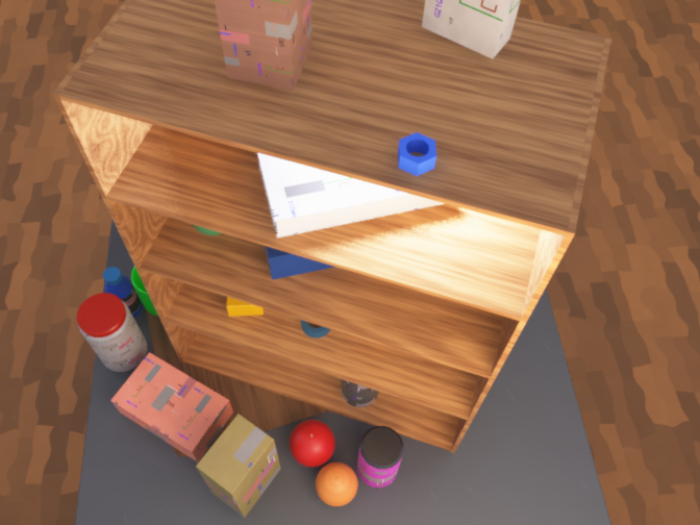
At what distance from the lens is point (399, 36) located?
699mm

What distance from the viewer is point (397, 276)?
2.410ft

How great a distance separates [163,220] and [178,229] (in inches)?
1.00

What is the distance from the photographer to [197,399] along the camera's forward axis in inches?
43.29

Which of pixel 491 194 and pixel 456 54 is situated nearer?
pixel 491 194

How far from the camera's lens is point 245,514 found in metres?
1.056

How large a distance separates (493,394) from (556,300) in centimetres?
109.7

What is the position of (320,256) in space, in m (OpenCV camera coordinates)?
(-0.033, -0.006, 0.746)

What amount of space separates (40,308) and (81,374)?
11.27 inches

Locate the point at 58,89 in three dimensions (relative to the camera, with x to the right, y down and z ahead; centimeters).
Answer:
(-28.4, -16.9, 64.9)

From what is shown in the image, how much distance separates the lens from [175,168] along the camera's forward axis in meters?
0.807

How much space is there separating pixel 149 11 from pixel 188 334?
0.617 m

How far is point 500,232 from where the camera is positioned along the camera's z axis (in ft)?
2.521

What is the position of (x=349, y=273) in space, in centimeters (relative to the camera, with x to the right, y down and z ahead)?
(-0.1, 1.5, 92.3)

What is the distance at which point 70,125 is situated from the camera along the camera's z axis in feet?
2.240

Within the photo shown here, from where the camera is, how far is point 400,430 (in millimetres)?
1138

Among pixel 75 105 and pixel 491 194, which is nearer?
pixel 491 194

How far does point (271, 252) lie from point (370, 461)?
35.8cm

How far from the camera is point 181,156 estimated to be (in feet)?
2.680

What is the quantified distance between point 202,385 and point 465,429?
17.00 inches
